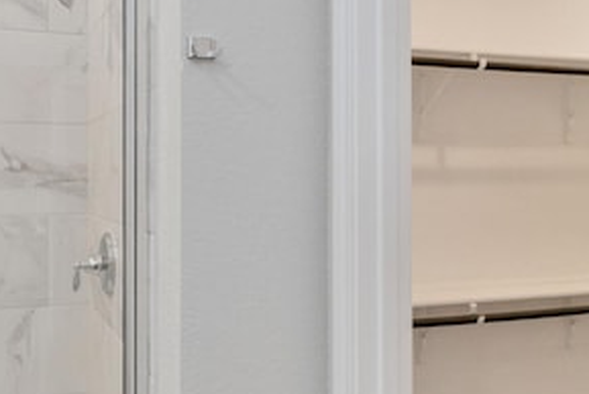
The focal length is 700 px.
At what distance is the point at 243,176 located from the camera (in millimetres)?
1199

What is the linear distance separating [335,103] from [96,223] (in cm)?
55

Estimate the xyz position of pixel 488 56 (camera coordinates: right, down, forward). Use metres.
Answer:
(0.61, -0.45, 2.39)

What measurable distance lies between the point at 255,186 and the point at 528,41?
1.88 meters

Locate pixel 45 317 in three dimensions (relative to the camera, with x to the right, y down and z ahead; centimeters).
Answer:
(-53, 26, 143)

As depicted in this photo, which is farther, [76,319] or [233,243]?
[76,319]

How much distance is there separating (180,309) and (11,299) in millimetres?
478

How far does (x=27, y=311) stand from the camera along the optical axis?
1.42 metres

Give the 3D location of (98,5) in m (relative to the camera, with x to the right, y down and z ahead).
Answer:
(-0.41, -0.40, 1.41)

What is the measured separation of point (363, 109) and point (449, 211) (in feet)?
4.78

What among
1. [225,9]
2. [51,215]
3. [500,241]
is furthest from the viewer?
[500,241]

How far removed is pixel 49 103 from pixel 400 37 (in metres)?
0.72

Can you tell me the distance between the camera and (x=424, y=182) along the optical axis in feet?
8.32

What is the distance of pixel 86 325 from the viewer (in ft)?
4.72

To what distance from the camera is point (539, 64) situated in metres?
2.47

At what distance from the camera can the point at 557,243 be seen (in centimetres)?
282

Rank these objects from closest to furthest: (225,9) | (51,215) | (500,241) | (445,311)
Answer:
(225,9) < (51,215) < (445,311) < (500,241)

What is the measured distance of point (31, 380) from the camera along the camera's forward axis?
1434 mm

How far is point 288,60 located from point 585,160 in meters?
1.98

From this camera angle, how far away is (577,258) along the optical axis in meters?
2.86

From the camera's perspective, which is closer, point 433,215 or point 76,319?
point 76,319

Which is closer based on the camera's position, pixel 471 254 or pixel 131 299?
pixel 131 299

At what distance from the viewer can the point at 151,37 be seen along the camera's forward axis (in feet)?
4.34
